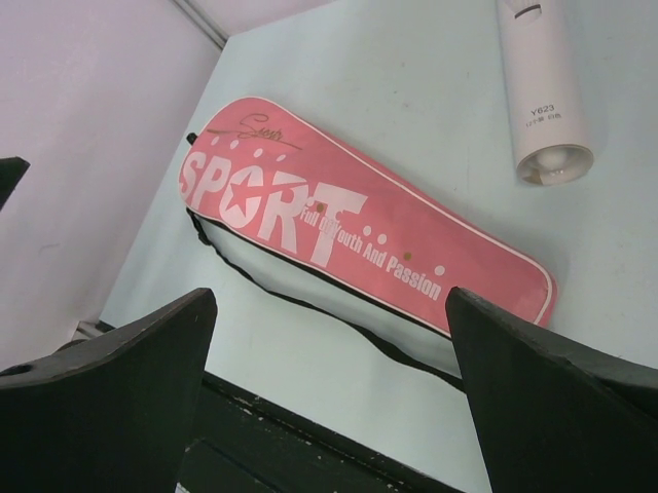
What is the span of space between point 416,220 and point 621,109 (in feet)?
0.744

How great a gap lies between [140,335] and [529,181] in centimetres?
40.6

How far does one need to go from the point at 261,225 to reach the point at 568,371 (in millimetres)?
541

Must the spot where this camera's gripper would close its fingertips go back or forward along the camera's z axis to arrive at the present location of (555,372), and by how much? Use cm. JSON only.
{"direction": "back", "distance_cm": 7.4}

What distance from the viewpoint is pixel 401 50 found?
0.597 metres

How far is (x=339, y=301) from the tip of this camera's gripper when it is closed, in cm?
34.3

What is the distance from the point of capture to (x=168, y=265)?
28.20 inches

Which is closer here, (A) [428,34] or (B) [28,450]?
(B) [28,450]

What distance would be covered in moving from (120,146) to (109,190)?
0.097 metres

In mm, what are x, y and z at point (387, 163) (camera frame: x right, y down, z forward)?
(76, -106, 530)

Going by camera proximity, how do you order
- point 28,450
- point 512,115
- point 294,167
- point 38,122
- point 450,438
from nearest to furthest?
point 28,450 → point 450,438 → point 512,115 → point 294,167 → point 38,122

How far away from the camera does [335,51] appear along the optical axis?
685 millimetres

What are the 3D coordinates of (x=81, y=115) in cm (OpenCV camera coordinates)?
(-48.4, -24.9, 77.7)

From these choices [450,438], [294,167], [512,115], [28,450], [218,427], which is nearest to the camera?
[28,450]

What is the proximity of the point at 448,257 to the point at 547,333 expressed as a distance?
0.301 meters

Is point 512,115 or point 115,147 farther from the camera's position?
point 115,147

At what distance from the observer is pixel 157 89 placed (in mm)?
893

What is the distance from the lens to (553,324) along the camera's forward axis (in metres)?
0.347

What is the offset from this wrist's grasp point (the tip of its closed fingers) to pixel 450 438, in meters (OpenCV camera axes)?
(0.114, 0.164, 0.216)

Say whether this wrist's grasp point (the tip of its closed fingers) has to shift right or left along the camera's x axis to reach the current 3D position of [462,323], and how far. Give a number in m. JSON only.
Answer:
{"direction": "right", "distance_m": 0.044}

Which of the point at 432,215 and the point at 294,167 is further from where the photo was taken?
the point at 294,167

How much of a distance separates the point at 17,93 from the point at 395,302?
0.747 metres

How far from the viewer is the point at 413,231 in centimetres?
42.2

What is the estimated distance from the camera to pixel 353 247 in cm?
47.0

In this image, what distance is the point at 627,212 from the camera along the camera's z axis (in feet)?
1.161

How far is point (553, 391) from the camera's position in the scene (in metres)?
0.077

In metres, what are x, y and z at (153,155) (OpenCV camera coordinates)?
(-0.397, -0.197, 0.898)
